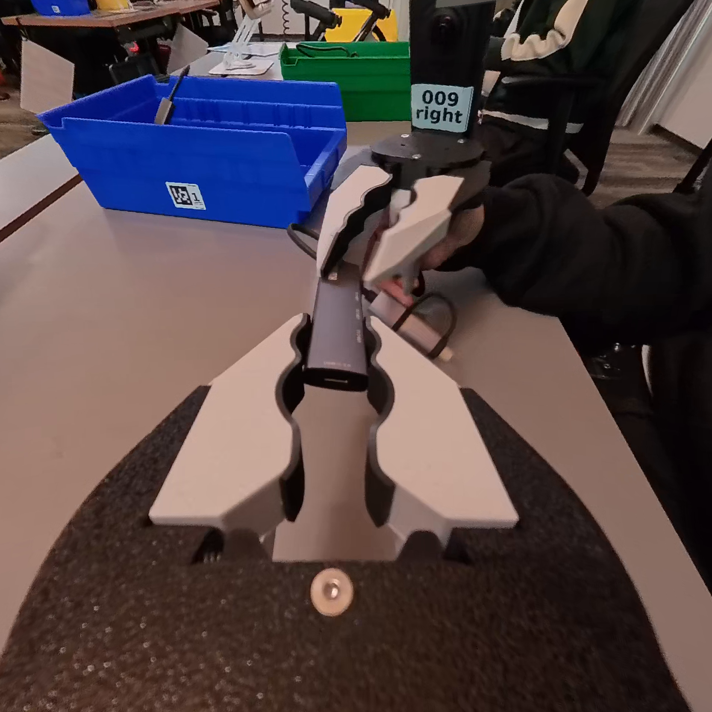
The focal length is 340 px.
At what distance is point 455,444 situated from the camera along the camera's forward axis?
80 mm

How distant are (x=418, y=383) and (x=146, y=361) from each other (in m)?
0.245

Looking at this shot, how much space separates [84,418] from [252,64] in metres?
1.317

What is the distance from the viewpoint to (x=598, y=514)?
0.667 ft

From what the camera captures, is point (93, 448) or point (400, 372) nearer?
point (400, 372)

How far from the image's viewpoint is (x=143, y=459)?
7.2 centimetres

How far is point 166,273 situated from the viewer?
339 mm

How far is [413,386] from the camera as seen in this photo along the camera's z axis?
98 millimetres

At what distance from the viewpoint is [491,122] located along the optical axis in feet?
3.605

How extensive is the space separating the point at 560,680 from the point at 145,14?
12.368 ft

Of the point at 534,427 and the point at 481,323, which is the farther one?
the point at 481,323

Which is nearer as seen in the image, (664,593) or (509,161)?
(664,593)

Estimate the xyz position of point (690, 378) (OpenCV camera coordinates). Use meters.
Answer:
(0.267, 0.019, 0.294)

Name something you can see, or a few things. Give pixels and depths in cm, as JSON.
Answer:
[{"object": "grey hub", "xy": [337, 340], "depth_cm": 12.5}]

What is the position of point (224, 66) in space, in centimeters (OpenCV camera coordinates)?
(-40.7, -88.9, 103.5)

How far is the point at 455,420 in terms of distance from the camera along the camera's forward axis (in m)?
0.087

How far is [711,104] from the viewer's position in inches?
101.85

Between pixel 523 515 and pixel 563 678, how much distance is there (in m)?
0.025
